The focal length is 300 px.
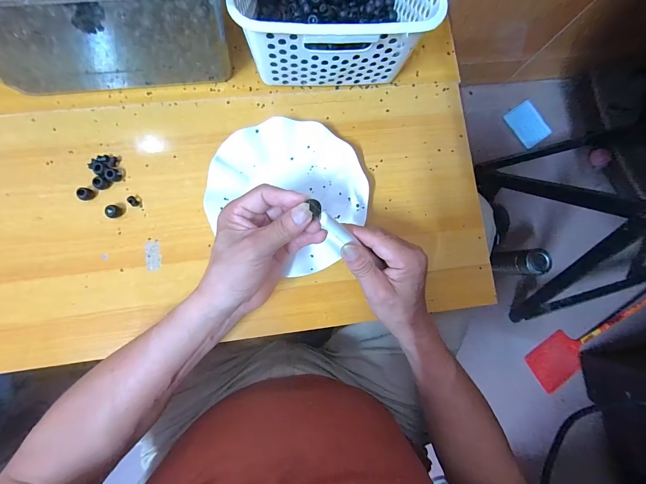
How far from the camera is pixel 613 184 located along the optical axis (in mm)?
936

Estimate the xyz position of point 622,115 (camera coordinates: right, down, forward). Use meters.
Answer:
(0.857, -0.364, 0.852)

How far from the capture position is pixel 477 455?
314 mm

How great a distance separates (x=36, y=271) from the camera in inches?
13.28

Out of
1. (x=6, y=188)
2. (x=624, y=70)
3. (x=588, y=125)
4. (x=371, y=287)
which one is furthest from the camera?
(x=588, y=125)

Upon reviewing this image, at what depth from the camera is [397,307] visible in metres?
0.288

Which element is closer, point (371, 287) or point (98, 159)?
point (371, 287)

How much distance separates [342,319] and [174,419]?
255 mm

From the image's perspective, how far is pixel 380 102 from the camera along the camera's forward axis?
1.286 ft

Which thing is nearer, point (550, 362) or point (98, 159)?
point (98, 159)

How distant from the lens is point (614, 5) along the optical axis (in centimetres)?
83.7

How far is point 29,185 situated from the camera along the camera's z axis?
348 mm

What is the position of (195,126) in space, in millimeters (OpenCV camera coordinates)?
(-159, -144, 371)

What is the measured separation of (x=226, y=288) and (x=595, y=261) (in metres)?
0.702

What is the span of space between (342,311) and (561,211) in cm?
86.7

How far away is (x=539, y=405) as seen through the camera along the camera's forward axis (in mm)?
864

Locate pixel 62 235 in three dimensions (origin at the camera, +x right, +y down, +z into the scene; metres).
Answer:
(-0.302, -0.007, 0.346)

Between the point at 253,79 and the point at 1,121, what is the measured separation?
0.295 meters

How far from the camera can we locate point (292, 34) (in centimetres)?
28.5

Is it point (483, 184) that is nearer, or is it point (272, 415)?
point (272, 415)

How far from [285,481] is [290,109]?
1.303 feet

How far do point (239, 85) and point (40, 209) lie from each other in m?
0.277

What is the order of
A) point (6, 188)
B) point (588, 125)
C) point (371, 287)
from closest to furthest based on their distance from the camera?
point (371, 287), point (6, 188), point (588, 125)
